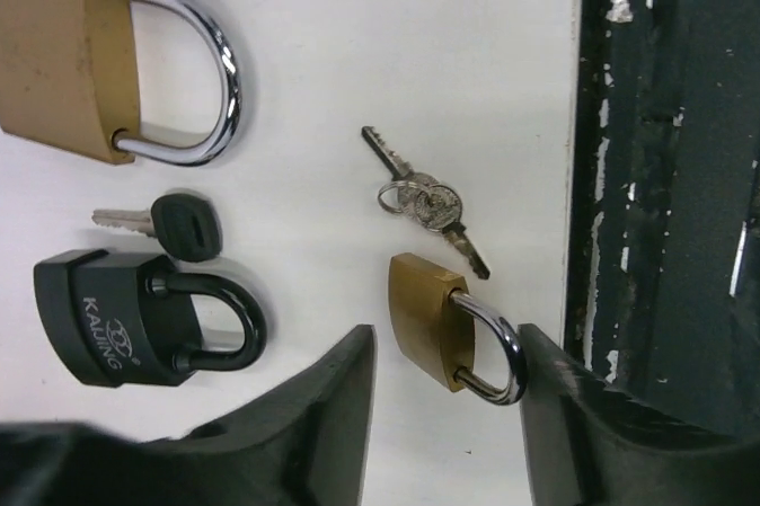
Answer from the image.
> I'm aiming for the black padlock: left or right from here?
Left.
> how far forward along the tool axis is the key at (180, 222) relative to the finger tips
0.048 metres.
> to reach the key at (180, 222) do the jaws go right?
No.
> Quick check: fingertips to the black padlock, along the approach axis, how far?
0.025 metres.
